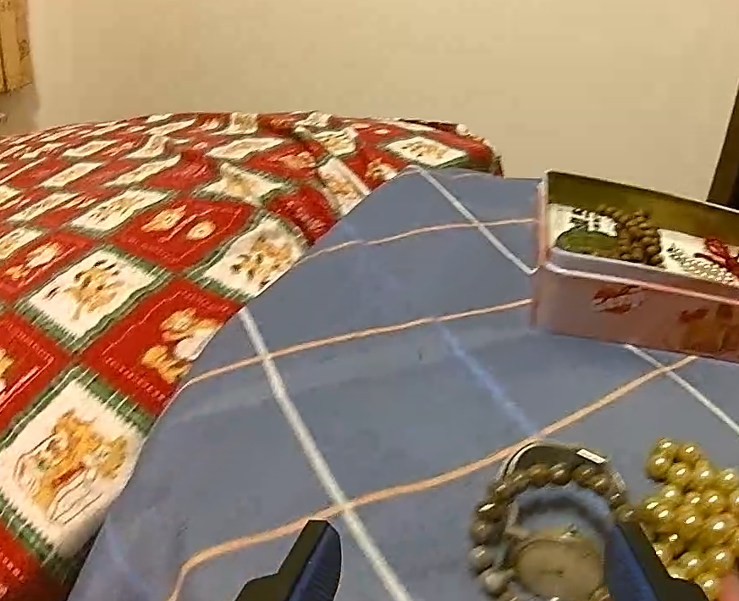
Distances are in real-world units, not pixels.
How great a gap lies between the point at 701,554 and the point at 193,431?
199 mm

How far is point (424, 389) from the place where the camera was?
22.8cm

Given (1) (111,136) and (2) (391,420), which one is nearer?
(2) (391,420)

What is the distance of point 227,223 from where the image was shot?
390 millimetres

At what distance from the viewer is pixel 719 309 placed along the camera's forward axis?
0.235 metres

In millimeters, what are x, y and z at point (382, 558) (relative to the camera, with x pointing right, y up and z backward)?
(2, -82, -153)

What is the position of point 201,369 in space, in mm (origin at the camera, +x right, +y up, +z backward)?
(-78, -29, -231)

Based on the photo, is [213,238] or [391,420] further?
[213,238]

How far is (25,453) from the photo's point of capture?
0.210 m

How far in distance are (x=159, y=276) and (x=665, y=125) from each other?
139.4 centimetres

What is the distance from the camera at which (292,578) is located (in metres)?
0.090

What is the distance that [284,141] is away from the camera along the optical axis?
22.09 inches

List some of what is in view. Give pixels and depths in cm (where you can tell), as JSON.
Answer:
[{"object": "red patterned quilt", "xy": [0, 337]}, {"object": "gold bead necklace", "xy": [703, 515]}, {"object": "bead-strap watch", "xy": [542, 558], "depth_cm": 13.7}, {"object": "blue checked tablecloth", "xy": [432, 354], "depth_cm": 24.9}]

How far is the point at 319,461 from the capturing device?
18.9 cm

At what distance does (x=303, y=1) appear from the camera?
1.505m

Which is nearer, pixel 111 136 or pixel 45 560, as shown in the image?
pixel 45 560

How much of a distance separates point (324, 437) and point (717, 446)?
0.176 m

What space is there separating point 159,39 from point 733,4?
1937mm
